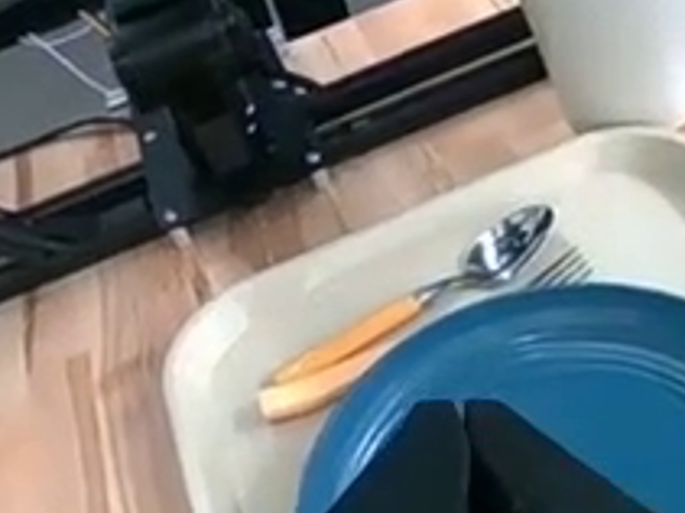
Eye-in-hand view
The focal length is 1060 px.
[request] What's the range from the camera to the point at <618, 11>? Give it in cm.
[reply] Looks like 59.8 cm.
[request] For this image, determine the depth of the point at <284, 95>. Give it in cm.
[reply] 75.8 cm from the camera.
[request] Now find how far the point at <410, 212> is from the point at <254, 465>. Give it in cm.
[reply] My estimate is 19.0 cm.
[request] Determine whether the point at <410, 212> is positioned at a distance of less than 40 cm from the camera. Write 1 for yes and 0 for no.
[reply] 0
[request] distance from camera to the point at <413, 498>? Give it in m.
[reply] It's about 0.080 m away.
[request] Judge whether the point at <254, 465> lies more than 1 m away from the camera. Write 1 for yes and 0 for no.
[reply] 0
